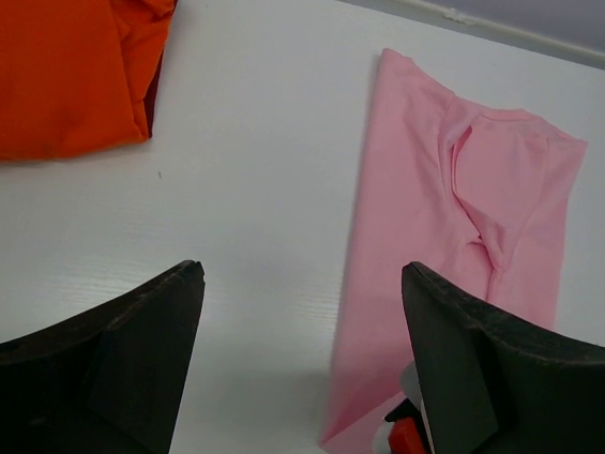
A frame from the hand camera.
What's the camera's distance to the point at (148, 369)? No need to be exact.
I'd estimate 10 centimetres.

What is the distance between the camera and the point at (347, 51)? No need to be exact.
Estimated at 46 centimetres.

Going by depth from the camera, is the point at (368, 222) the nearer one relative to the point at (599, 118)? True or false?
True.

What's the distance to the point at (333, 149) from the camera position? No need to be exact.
That's 43 centimetres.

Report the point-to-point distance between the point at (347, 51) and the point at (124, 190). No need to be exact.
About 28 centimetres, straight-line.

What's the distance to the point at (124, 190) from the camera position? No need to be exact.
The point at (124, 190) sits about 37 centimetres away.

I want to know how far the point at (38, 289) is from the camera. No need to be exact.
Around 34 centimetres.

